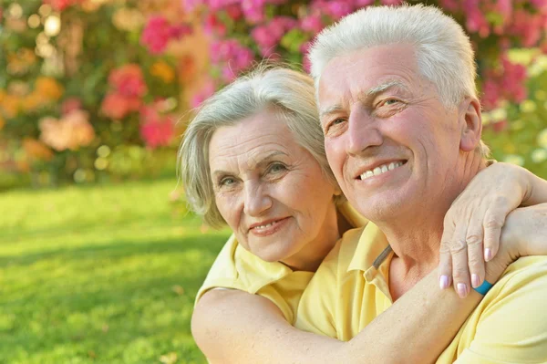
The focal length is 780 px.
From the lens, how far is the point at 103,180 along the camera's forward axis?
11.6 m

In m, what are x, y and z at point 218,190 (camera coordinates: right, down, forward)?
(-0.21, 0.03, 2.95)

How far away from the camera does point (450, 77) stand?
230 centimetres

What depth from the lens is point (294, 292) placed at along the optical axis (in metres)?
2.94

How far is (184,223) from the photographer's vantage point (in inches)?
345

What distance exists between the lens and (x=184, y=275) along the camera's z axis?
21.0 ft

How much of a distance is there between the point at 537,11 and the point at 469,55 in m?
3.59

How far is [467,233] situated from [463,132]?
0.39 metres

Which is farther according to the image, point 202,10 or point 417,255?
point 202,10

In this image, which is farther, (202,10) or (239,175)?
(202,10)

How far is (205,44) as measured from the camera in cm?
1312

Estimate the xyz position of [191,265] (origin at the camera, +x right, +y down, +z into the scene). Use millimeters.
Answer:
(-701, 713, 6707)

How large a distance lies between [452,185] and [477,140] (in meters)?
0.17

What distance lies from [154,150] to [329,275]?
927 cm

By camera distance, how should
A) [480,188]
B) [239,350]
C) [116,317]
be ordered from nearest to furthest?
[480,188], [239,350], [116,317]

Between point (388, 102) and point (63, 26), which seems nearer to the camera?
point (388, 102)

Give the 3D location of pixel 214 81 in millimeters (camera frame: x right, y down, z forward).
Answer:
(-420, -716, 5574)

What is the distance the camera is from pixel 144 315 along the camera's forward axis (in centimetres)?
538

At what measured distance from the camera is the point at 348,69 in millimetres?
2346

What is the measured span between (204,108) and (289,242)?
595 mm

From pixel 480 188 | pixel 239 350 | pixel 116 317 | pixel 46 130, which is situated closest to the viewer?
pixel 480 188

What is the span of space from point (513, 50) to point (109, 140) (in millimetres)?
6938

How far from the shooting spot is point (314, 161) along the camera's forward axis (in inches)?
113
